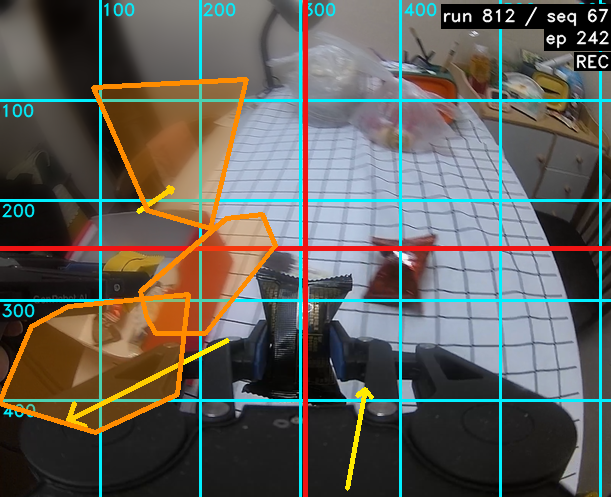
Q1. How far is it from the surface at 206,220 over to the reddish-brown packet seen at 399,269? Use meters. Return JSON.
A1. {"value_m": 0.252}

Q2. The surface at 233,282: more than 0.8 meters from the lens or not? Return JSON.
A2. {"value": false}

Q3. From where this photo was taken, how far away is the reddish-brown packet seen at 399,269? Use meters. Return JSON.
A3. {"value_m": 0.326}

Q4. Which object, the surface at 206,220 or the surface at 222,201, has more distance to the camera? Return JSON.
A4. {"value": "surface at 222,201"}

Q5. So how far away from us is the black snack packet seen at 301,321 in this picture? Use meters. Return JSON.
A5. {"value_m": 0.129}

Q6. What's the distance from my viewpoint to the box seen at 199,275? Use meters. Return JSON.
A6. {"value_m": 0.346}

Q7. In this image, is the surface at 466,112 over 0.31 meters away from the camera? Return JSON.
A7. {"value": true}

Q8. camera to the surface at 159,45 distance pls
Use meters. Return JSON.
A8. {"value_m": 0.812}

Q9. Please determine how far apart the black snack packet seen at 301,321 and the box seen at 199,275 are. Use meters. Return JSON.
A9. {"value_m": 0.252}

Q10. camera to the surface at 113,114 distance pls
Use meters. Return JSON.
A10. {"value_m": 2.618}

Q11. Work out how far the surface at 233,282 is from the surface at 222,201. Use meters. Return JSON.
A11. {"value_m": 0.203}

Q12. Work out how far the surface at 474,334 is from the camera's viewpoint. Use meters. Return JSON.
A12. {"value_m": 0.301}

